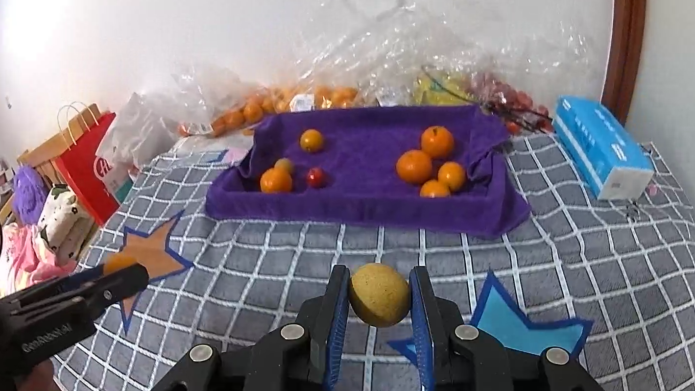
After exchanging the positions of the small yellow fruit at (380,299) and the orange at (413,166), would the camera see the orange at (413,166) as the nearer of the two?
yes
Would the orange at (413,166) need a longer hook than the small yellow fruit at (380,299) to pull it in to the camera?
yes
